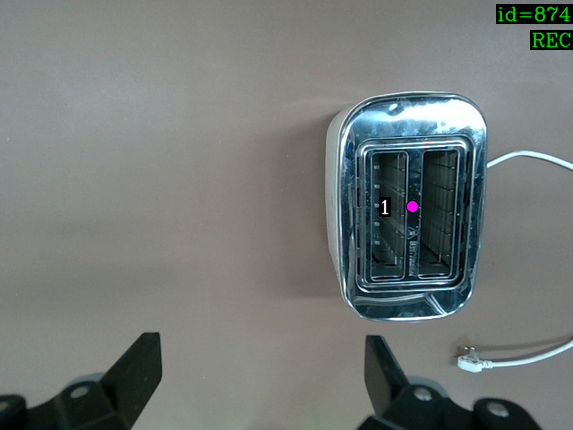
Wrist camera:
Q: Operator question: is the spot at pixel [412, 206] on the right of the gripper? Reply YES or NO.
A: YES.
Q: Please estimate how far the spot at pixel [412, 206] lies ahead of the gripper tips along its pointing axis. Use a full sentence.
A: The along-axis distance from the fingertips to the spot at pixel [412, 206] works out to 203 mm.
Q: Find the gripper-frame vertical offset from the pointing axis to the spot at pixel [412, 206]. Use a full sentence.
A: In the wrist view, the vertical jog that puts the tool tip in line with the spot at pixel [412, 206] is 47 mm up.
